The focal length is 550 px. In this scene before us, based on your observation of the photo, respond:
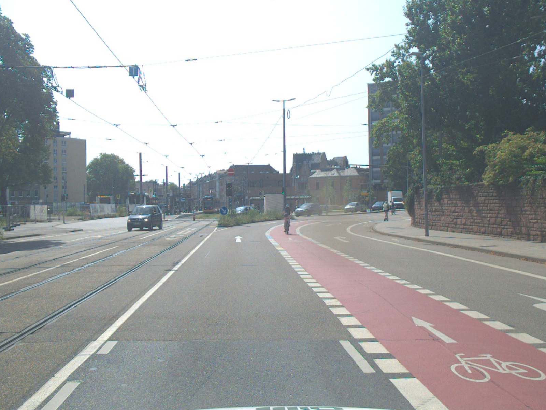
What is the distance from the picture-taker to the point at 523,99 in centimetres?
2857

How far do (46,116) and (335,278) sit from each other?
22935 millimetres

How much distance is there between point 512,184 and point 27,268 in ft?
61.4

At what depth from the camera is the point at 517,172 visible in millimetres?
22871

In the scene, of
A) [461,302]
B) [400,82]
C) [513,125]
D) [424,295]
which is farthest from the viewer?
[400,82]

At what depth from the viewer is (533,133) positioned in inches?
937

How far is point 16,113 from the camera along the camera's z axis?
29.5 meters

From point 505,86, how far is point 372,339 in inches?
1099

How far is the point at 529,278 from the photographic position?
11.7 metres

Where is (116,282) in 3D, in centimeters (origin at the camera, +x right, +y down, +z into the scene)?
(-325, 154, 1148)

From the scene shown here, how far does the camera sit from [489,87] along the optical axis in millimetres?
30639

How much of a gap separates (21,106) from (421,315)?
30282 millimetres

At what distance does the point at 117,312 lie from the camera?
806cm

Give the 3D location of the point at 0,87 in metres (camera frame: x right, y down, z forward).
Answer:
(-12.78, -5.25, 25.73)

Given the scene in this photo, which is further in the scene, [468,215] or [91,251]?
[468,215]

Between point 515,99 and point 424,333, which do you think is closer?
point 424,333

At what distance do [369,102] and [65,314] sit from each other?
150ft

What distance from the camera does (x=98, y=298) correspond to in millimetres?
9214

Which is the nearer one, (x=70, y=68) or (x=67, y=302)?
(x=67, y=302)

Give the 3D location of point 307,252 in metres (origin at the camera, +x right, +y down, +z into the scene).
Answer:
(1.18, 1.53, 18.61)

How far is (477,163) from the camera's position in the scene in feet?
101

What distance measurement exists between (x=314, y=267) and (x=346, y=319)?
653cm

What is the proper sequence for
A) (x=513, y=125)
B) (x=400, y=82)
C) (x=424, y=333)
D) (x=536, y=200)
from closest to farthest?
(x=424, y=333) < (x=536, y=200) < (x=513, y=125) < (x=400, y=82)
